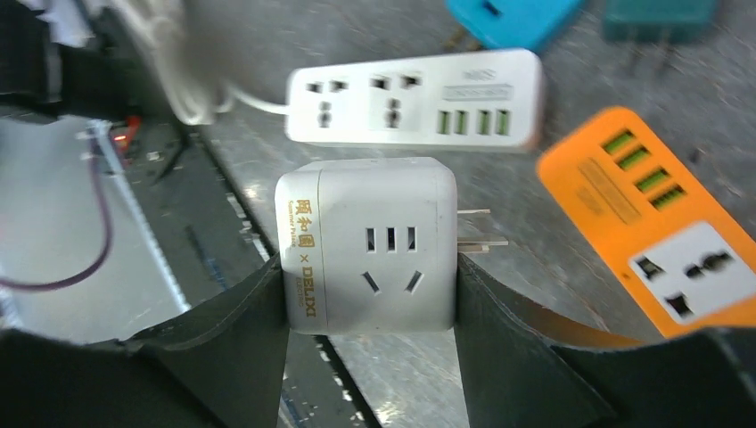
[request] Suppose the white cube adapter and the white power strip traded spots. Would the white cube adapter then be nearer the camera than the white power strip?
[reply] No.
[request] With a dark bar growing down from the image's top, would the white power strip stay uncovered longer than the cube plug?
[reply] No.
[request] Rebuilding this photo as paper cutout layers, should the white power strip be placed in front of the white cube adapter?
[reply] No.
